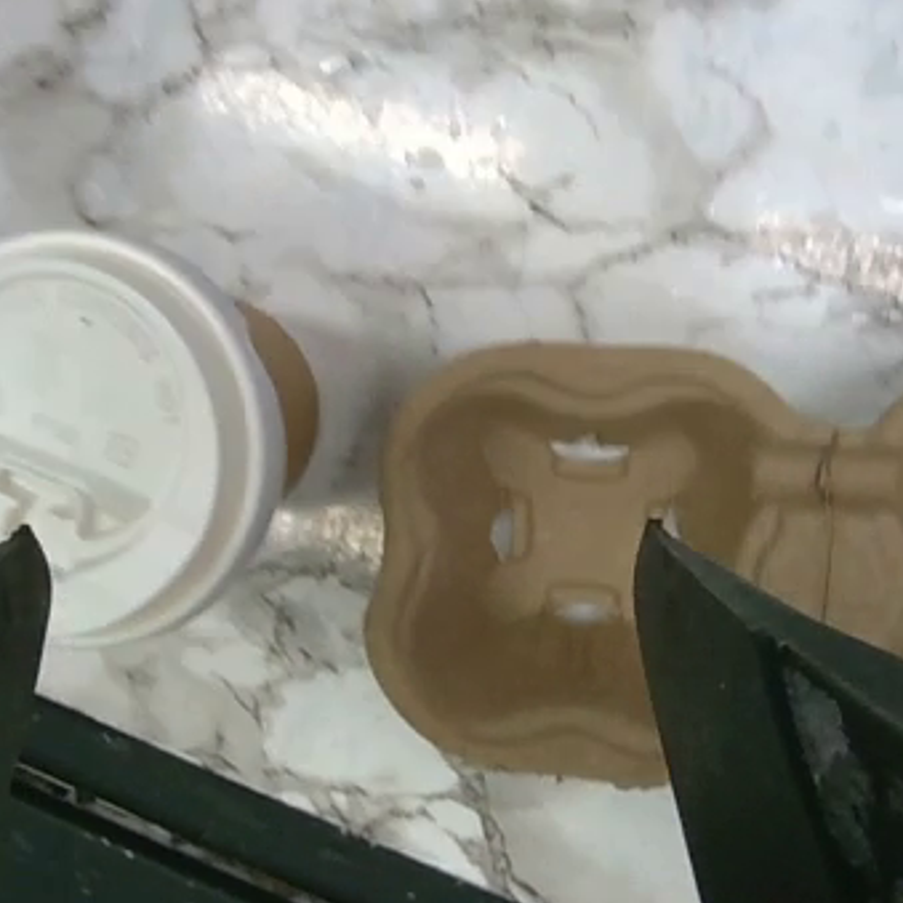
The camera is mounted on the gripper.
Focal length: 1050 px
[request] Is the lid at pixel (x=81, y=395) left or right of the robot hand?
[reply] left
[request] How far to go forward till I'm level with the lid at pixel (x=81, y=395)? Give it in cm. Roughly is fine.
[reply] 6 centimetres
